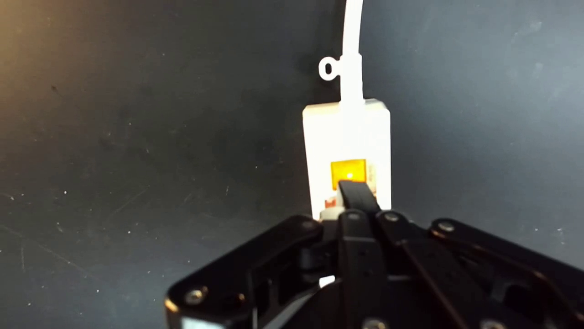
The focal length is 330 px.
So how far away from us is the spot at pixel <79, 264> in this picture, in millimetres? Somewhere near 286 mm.
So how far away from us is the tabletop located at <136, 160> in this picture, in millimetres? Somewhere near 247 mm.
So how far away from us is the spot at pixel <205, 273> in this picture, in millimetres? Somewhere near 94 mm.
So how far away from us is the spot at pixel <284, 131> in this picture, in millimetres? Somewhere near 233 mm.
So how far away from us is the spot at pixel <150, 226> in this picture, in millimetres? Somewhere near 268 mm.
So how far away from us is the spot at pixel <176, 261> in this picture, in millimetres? Somewhere near 280 mm.
